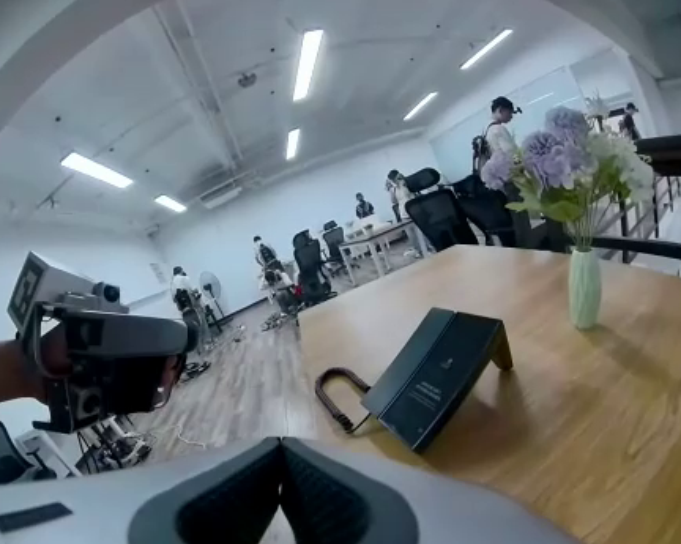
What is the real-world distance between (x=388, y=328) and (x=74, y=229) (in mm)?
4526

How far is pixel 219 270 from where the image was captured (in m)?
4.647

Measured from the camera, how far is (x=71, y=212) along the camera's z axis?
2.195 m

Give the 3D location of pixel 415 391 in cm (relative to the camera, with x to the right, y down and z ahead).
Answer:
(10.2, 14.8, 28.5)

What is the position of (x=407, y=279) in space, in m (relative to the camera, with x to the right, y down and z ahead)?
(0.245, 0.026, 0.896)

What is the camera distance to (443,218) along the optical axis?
5.531 ft

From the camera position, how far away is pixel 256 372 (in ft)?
7.148

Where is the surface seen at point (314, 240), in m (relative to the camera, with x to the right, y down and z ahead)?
(-0.286, -0.360, 2.731)

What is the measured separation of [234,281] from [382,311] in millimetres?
4613

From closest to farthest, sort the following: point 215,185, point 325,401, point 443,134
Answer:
1. point 325,401
2. point 215,185
3. point 443,134

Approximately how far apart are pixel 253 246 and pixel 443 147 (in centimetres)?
469.9

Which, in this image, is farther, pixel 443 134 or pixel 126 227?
pixel 443 134

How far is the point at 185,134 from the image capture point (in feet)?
9.533

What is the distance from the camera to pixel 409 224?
303.4cm

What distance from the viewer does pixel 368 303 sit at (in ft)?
2.628

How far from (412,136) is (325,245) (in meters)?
3.491

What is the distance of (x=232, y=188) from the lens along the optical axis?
15.327ft

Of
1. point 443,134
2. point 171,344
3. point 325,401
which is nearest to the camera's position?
point 171,344

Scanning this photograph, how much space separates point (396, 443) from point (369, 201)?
5.346m

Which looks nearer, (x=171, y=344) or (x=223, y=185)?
(x=171, y=344)

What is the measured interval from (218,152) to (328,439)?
4.631 m

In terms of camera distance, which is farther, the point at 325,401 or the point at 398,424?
the point at 325,401

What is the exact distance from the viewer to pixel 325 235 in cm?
466.8
